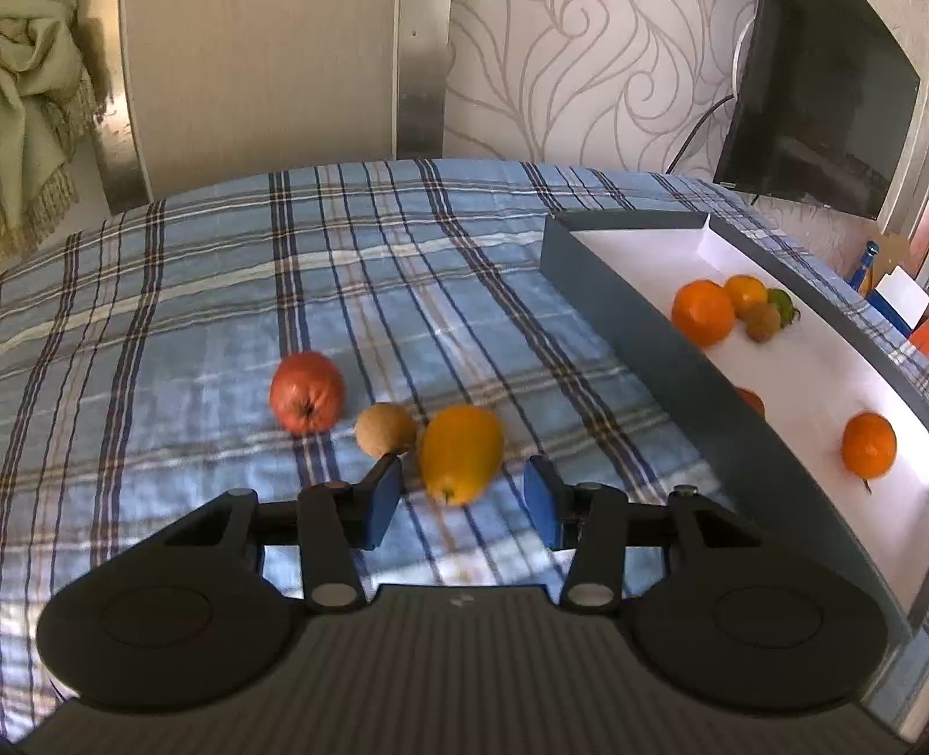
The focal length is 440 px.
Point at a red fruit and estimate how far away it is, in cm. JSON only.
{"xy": [308, 389], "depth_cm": 16.8}
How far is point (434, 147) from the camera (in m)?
0.439
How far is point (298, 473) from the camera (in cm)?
16.5
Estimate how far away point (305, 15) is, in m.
0.300
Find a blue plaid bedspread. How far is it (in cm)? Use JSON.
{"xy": [146, 337], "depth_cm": 21.4}
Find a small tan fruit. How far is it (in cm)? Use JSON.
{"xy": [385, 428], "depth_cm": 16.4}
